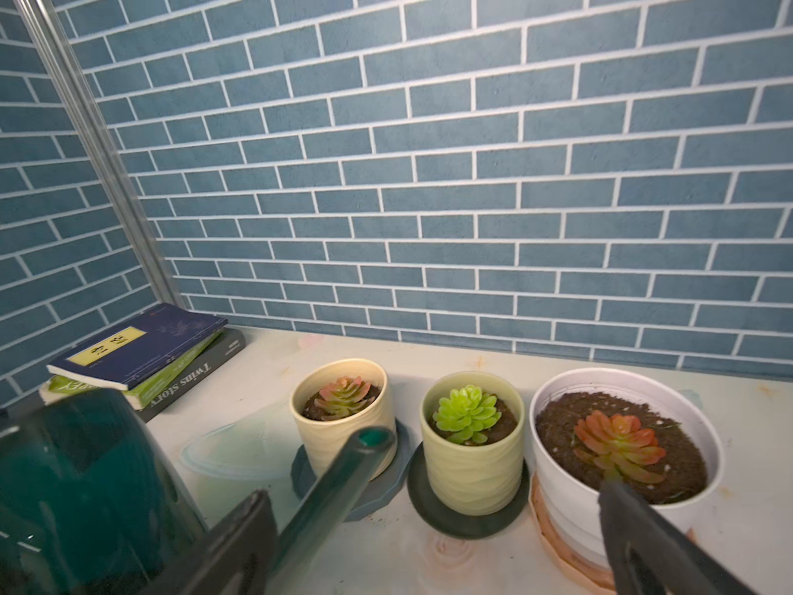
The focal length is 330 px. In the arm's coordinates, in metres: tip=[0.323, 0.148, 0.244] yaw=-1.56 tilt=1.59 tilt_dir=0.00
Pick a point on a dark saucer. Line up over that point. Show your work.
Dark saucer: pixel (463, 522)
Going straight down, the gripper lands: below the image
Offset right in the image ≈ 0.012 m
Offset up in the image ≈ 0.147 m
Image right, in the arm's axes = (cos(yaw), sin(yaw)) = (cos(-1.56), sin(-1.56)) = (0.011, -1.000)
Image up, in the arm's axes = (-sin(yaw), cos(yaw)) = (1.000, 0.011)
Move = offset right × image right + offset up × image up = 0.012 × (0.011, -1.000) + 0.147 × (1.000, 0.011) = (0.147, -0.010) m
New position = tip + move = (0.323, 0.148) + (0.147, -0.010) = (0.470, 0.138) m
Distance to move = √(0.147² + (-0.010)²) = 0.147 m
Lined up before the move (within 0.02 m)? 0.147 ≥ 0.02, so no
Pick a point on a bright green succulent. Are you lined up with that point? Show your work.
Bright green succulent: pixel (465, 411)
Going straight down, the gripper lands: below the image
Offset right in the image ≈ 0.022 m
Offset up in the image ≈ 0.187 m
Image right, in the arm's axes = (cos(yaw), sin(yaw)) = (cos(-1.56), sin(-1.56)) = (0.011, -1.000)
Image up, in the arm's axes = (-sin(yaw), cos(yaw)) = (1.000, 0.011)
Move = offset right × image right + offset up × image up = 0.022 × (0.011, -1.000) + 0.187 × (1.000, 0.011) = (0.187, -0.020) m
New position = tip + move = (0.323, 0.148) + (0.187, -0.020) = (0.510, 0.128) m
Distance to move = √(0.187² + (-0.020)²) = 0.188 m
Lined up (within 0.02 m)? 0.188 ≥ 0.02, so no
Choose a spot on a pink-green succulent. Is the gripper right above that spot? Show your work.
Pink-green succulent: pixel (341, 394)
Going straight down, the gripper lands: below the image
Offset right in the image ≈ -0.110 m
Offset up in the image ≈ 0.228 m
Image right, in the arm's axes = (cos(yaw), sin(yaw)) = (cos(-1.56), sin(-1.56)) = (0.011, -1.000)
Image up, in the arm's axes = (-sin(yaw), cos(yaw)) = (1.000, 0.011)
Move = offset right × image right + offset up × image up = -0.110 × (0.011, -1.000) + 0.228 × (1.000, 0.011) = (0.227, 0.113) m
New position = tip + move = (0.323, 0.148) + (0.227, 0.113) = (0.550, 0.261) m
Distance to move = √(0.227² + 0.113²) = 0.254 m
Lined up (within 0.02 m)? 0.254 ≥ 0.02, so no
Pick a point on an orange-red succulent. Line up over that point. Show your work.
Orange-red succulent: pixel (617, 443)
Going straight down, the gripper lands: below the image
Offset right in the image ≈ 0.136 m
Offset up in the image ≈ 0.132 m
Image right, in the arm's axes = (cos(yaw), sin(yaw)) = (cos(-1.56), sin(-1.56)) = (0.011, -1.000)
Image up, in the arm's axes = (-sin(yaw), cos(yaw)) = (1.000, 0.011)
Move = offset right × image right + offset up × image up = 0.136 × (0.011, -1.000) + 0.132 × (1.000, 0.011) = (0.133, -0.135) m
New position = tip + move = (0.323, 0.148) + (0.133, -0.135) = (0.456, 0.013) m
Distance to move = √(0.133² + (-0.135)²) = 0.190 m
Lined up before the move (within 0.02 m)? 0.190 ≥ 0.02, so no
